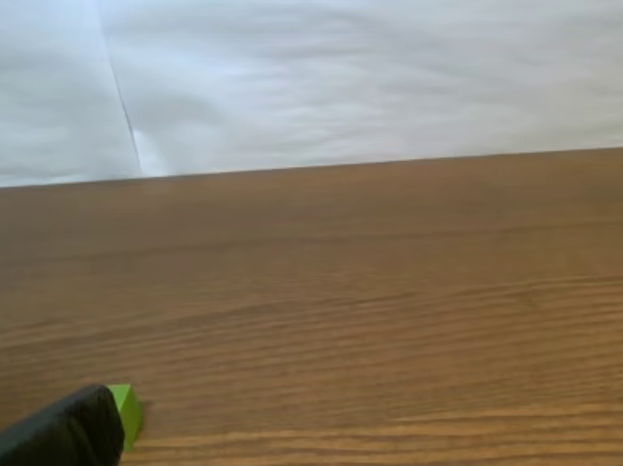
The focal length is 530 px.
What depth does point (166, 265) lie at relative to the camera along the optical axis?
47.7 cm

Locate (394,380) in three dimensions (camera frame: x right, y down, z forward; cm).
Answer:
(5.3, 9.4, 32.8)

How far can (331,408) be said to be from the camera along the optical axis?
1.036ft

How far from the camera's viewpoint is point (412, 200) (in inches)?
21.02

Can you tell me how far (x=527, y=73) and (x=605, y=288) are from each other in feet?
0.941

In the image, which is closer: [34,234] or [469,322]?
[469,322]

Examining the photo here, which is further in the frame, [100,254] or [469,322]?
[100,254]

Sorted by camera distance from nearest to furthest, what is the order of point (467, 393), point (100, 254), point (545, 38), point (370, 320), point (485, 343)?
1. point (467, 393)
2. point (485, 343)
3. point (370, 320)
4. point (100, 254)
5. point (545, 38)

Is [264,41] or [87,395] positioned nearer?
[87,395]

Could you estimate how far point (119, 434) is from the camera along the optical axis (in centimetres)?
10.3

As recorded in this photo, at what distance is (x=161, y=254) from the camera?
1.622ft

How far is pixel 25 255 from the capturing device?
0.516 metres

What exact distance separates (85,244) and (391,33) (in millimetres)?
367

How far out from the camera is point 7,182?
2.187 feet

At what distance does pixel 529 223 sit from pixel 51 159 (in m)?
0.532

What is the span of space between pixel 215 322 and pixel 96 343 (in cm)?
8.3

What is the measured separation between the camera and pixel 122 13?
22.16 inches

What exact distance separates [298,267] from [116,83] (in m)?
0.307

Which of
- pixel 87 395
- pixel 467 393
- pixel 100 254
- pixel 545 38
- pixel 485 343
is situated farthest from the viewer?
pixel 545 38

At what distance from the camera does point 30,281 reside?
477 mm

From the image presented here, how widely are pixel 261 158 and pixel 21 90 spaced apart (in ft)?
0.844

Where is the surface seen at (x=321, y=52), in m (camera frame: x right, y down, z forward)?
(0.012, -0.189, 0.569)

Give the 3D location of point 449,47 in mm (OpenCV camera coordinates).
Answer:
(148, -197, 558)
